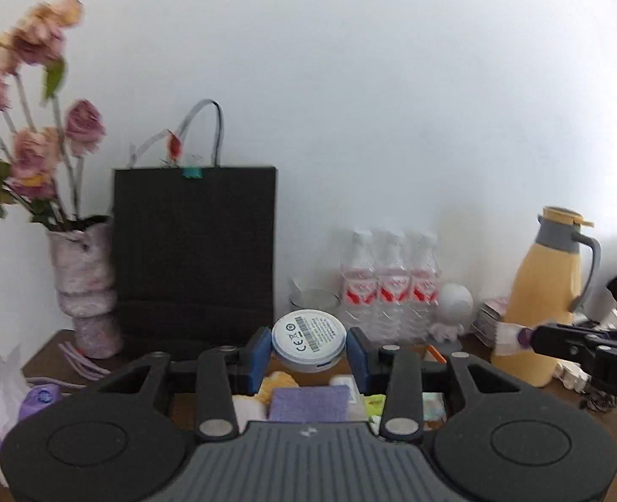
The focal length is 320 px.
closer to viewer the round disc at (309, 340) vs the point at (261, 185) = round disc at (309, 340)
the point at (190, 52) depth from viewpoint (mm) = 443
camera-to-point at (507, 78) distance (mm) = 504
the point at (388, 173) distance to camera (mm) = 537
